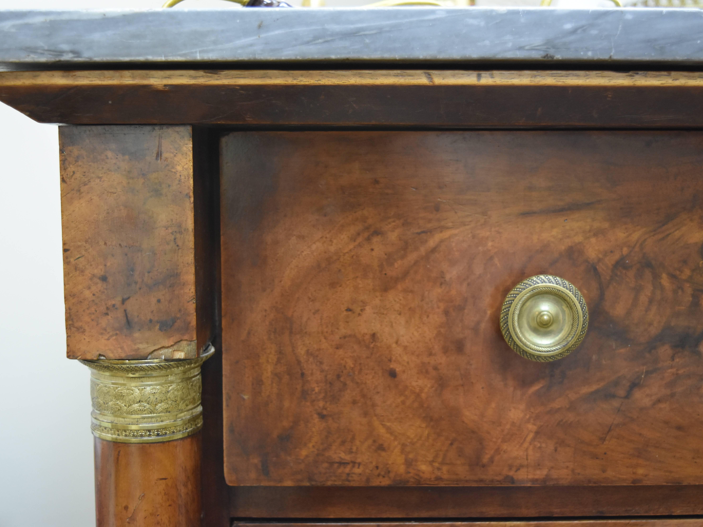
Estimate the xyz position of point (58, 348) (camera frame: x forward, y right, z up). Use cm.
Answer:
(78, -44, -13)

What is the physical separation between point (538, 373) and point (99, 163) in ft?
1.00

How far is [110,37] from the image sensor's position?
0.90 ft

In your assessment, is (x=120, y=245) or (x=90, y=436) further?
(x=90, y=436)

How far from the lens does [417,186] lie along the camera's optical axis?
345mm

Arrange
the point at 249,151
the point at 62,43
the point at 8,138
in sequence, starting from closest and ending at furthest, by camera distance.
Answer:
the point at 62,43, the point at 249,151, the point at 8,138

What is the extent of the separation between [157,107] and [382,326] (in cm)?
19

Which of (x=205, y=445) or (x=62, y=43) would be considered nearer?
(x=62, y=43)

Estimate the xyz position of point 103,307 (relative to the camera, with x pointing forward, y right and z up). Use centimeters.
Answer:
(31, -15, -3)

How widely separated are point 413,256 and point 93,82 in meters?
0.21

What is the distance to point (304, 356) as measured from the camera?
13.7 inches

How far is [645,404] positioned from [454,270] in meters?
0.16

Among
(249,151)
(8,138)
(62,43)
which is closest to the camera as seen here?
(62,43)

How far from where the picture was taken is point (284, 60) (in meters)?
0.28

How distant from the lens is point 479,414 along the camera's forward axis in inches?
13.9

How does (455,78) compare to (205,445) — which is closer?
(455,78)

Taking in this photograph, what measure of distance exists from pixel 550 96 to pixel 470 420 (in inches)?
8.2

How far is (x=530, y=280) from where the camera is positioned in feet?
1.09

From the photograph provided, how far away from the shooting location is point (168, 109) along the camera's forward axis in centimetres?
30

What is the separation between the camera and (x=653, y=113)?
1.04ft

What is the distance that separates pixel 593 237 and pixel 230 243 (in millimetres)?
239

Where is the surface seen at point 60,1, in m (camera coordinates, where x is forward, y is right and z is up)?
(0.76, -0.43, 0.38)

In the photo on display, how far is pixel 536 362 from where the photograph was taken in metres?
0.36
